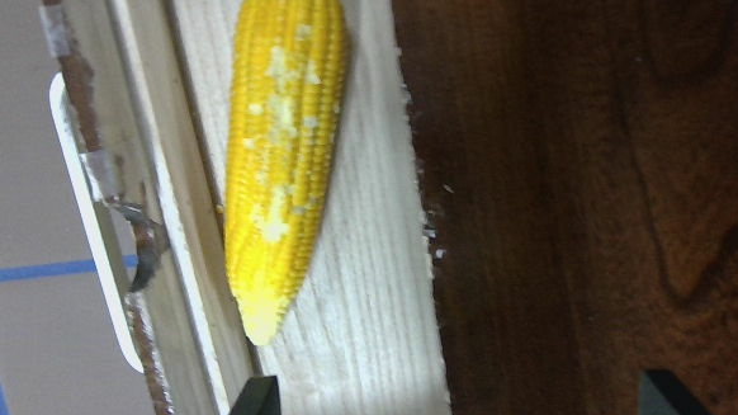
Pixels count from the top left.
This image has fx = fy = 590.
What distance along the pointing axis separates the jaws from the corn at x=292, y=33 (inches)? A rough figure will do.
=> 4 in.
How much higher or lower than the tool line is the corn, as seen by the wrist camera (inches)? A rough figure will do.
=> Up by 4 in.
